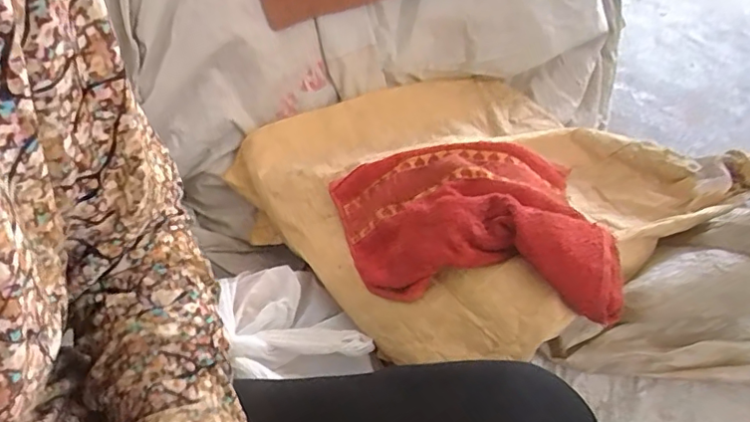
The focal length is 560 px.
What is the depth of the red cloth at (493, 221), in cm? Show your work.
Opposite edges: (337, 208), (615, 241)
True size ≈ 30.2 cm
Size in pixels = √((615 − 337)² + (241 − 208)²) = 280 px
Depth = focal length × true size ÷ size in pixels = 560 × 30.2 ÷ 280 = 60.4 cm
